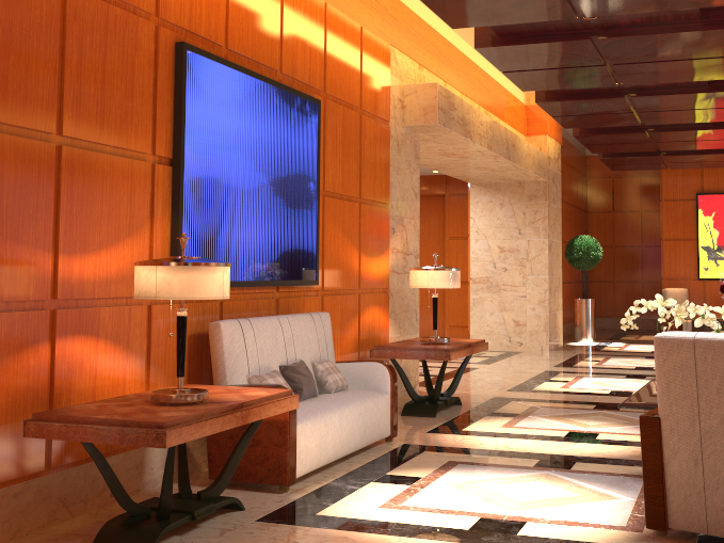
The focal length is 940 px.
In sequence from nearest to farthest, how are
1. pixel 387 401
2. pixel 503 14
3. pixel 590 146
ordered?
1. pixel 387 401
2. pixel 503 14
3. pixel 590 146

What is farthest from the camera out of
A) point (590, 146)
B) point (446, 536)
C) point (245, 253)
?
point (590, 146)

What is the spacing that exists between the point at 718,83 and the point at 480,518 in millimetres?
7358

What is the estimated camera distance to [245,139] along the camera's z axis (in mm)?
6254

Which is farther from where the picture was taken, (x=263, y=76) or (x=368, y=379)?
(x=368, y=379)

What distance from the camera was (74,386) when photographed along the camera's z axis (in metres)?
4.77

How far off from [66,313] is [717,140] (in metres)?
11.9

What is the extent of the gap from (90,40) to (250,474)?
2.52 metres

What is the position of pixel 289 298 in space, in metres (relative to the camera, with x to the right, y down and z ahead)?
(-0.53, 0.19, 7.02)

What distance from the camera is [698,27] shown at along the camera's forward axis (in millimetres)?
7774

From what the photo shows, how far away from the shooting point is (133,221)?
17.1ft

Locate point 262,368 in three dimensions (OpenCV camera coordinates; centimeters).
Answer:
(-62, 60, 597)

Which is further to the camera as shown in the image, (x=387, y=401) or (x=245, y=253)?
(x=387, y=401)

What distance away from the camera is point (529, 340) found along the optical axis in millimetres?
15294

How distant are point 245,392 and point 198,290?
2.69 feet

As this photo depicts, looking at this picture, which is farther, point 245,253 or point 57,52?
point 245,253

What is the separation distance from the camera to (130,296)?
5185mm

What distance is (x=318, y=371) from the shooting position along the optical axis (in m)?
6.61

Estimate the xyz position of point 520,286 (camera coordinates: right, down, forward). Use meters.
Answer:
(2.58, 0.24, 15.34)

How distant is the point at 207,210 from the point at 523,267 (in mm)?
10162

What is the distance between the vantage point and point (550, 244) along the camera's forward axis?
50.5 ft

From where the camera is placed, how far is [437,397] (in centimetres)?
832

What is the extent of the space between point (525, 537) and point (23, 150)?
2941 millimetres
